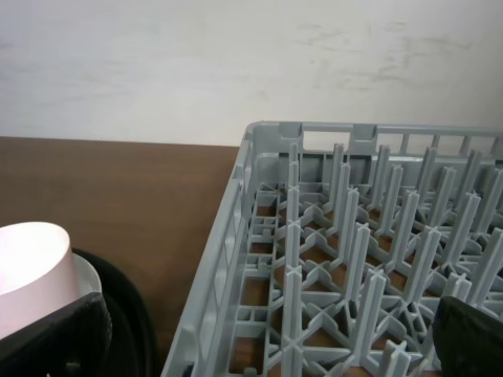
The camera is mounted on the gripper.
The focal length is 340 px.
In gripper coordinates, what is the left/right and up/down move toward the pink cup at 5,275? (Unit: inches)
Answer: Left: 8 inches, then down: 4 inches
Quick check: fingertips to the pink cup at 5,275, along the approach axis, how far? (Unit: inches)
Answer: About 5 inches
